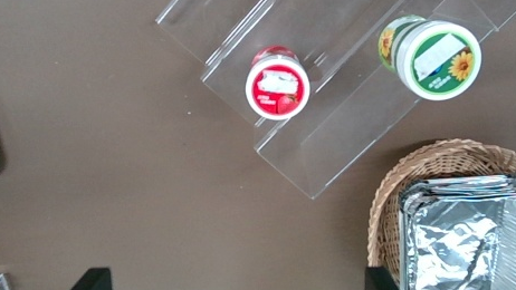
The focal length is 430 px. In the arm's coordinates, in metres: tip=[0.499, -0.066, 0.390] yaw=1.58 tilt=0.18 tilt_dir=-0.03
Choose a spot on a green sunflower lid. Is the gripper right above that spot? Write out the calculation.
Green sunflower lid: pixel (430, 57)
Spot straight below the gripper: (258, 104)
Error right in the image ≈ 0.121 m
Error up in the image ≈ 0.048 m
Image right, in the arm's axes = (cos(yaw), sin(yaw)) = (cos(1.58), sin(1.58)) = (-0.009, 1.000)
Image up, in the arm's axes = (-sin(yaw), cos(yaw)) = (-1.000, -0.009)
Move = error right · image right + error up · image up = 0.121 · (-0.009, 1.000) + 0.048 · (-1.000, -0.009) = (-0.049, 0.121) m
New position = tip + move = (0.499, -0.066) + (-0.049, 0.121) = (0.450, 0.055) m
Length of the move = √((-0.049)² + 0.121²) = 0.131 m
Lined up (within 0.02 m)? 0.131 ≥ 0.02, so no
